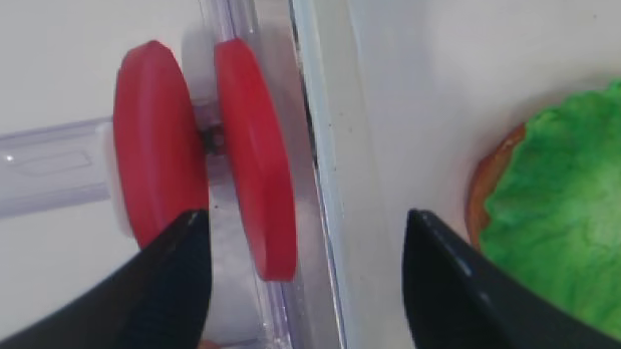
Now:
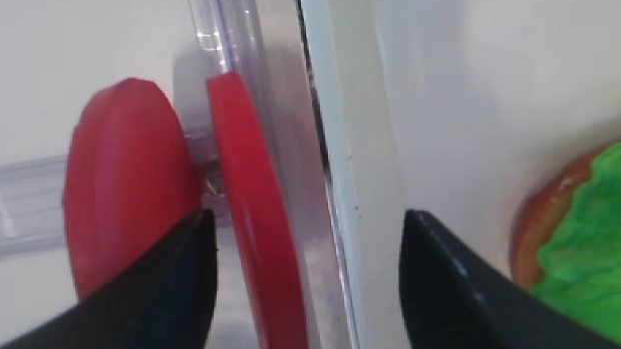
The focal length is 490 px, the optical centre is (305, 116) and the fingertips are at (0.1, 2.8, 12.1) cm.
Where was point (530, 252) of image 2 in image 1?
[478, 203]
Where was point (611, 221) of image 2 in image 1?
[543, 174]
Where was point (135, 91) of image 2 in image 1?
[159, 53]
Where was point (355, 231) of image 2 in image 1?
[335, 188]
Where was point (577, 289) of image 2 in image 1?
[518, 234]
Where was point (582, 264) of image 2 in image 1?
[521, 211]
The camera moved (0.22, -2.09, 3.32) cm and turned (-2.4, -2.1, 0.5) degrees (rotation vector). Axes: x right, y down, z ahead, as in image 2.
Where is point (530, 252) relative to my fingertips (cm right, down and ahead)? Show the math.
Match in image 1: (478, 203)
Lens distortion: small
Corrected for the turn = (478, 203) rotated by (2.4, 2.1, -0.5) degrees = (498, 181)
Parallax in y = 181 − 252 = -71 px
Pixels from centre = 181 − 116 = 65 px
Depth = (focal length × move down − pixels from centre × move ahead) / parallax = (490 × (-2.09) − 65 × 3.32) / (-71) = (-1024.1 − 215.8) / (-71) = -1239.9 / (-71) = 17.5 cm
Right of the camera = (x − centre x) × depth / focal length = (530 − 305) × 17.5 / 490 = 8.0 cm
Down from the camera = (y − centre y) × depth / focal length = (252 − 116) × 17.5 / 490 = 4.9 cm
Offset = (right, down, depth) − fingertips = (8.0, 4.9, 17.5) − (0.1, 2.8, 12.1) = (7.9, 2.1, 5.4) cm
Between the fingers? no
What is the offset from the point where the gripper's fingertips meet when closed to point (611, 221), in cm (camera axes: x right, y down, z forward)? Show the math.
Match in image 1: (543, 174)
Lens distortion: small
Corrected for the turn = (543, 174) rotated by (2.4, 2.1, -0.5) degrees = (565, 152)
Parallax in y = 152 − 221 = -69 px
Pixels from centre = 152 − 116 = 36 px
Depth = (focal length × move down − pixels from centre × move ahead) / parallax = (490 × (-2.09) − 36 × 3.32) / (-69) = (-1024.1 − 119.52) / (-69) = -1143.62 / (-69) = 16.6 cm
Right of the camera = (x − centre x) × depth / focal length = (611 − 305) × 16.6 / 490 = 10.4 cm
Down from the camera = (y − centre y) × depth / focal length = (221 − 116) × 16.6 / 490 = 3.6 cm
Offset = (right, down, depth) − fingertips = (10.4, 3.6, 16.6) − (0.1, 2.8, 12.1) = (10.3, 0.8, 4.5) cm
Between the fingers? no
